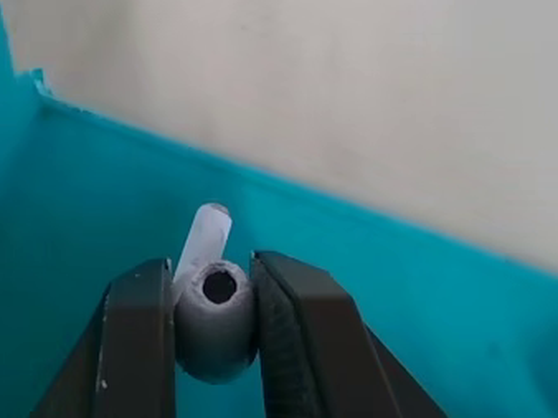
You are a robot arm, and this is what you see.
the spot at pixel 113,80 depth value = 0.15 m
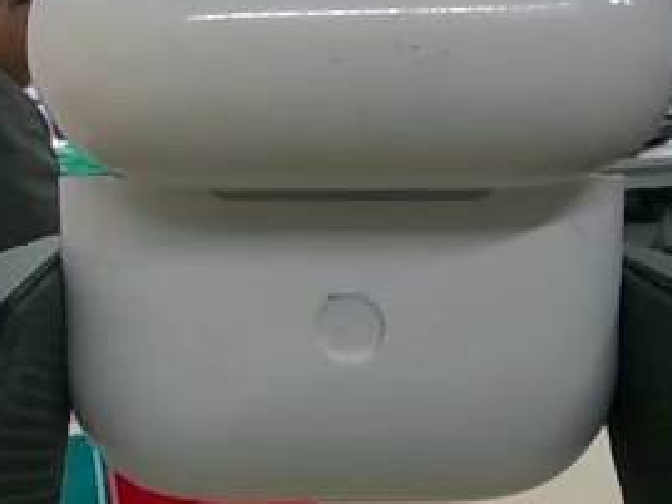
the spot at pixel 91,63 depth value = 0.08 m
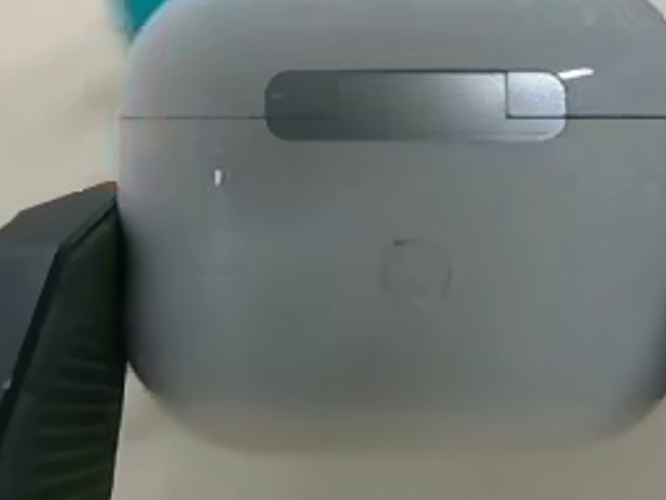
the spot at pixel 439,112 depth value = 0.09 m
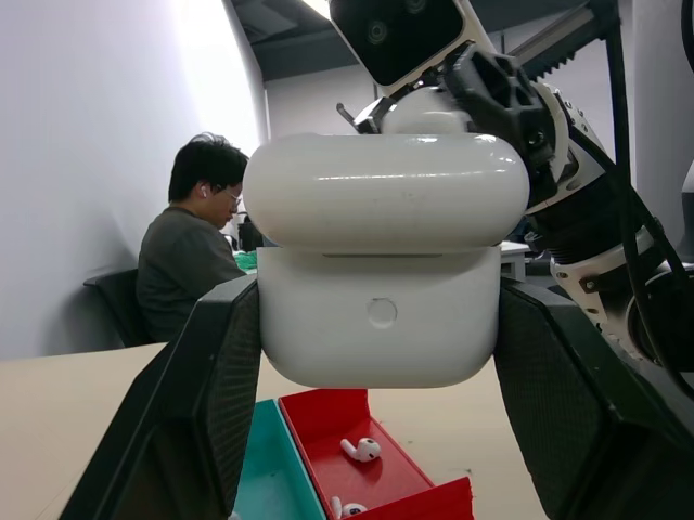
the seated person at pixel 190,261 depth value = 0.93 m
